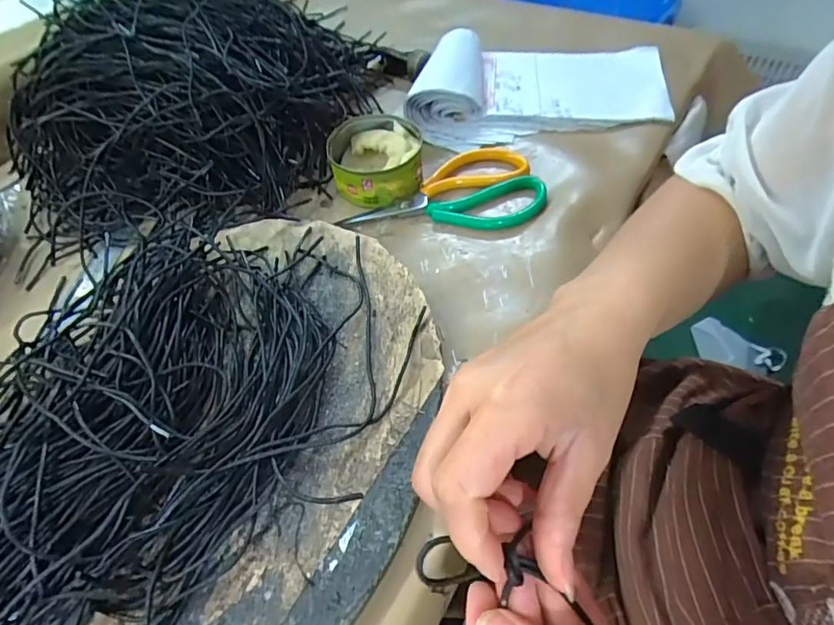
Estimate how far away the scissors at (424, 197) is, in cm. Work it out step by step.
Opposite edges: (337, 221), (530, 220)
Physical span across the view ≈ 17.1 cm
Span in pixels = √((530 − 337)² + (221 − 220)²) = 193 px
Focal length ≈ 500 px
Distance from the camera = focal length × physical span / span in pixels = 500 × 17.1 / 193 = 44.3 cm
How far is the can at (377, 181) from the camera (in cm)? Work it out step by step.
Opposite edges: (326, 157), (421, 157)
Physical span across the view ≈ 8.5 cm
Span in pixels = 421 − 326 = 95 px
Distance from the camera = focal length × physical span / span in pixels = 500 × 8.5 / 95 = 44.7 cm
